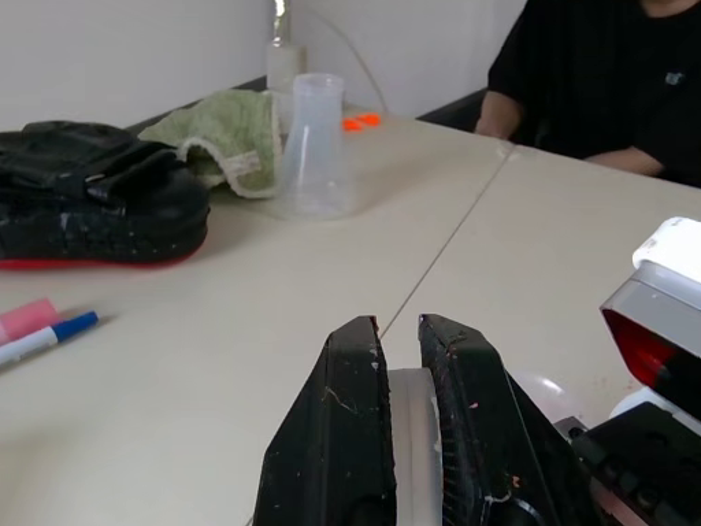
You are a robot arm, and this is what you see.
Q: How far does the surface at x=262, y=185 lie from the point of view of this shot in millimeters? Digits only.
A: 560
Q: What's the as-the-crow-flies distance from the surface at x=373, y=208 to the person at x=648, y=55 in millimeters? Digits only.
A: 662
Q: camera to the surface at x=373, y=208 distance pls
In millimeters, please. Digits only.
A: 578
Q: Estimate the distance from the camera to the person at x=648, y=55. In millimeters, please. Digits only.
A: 925
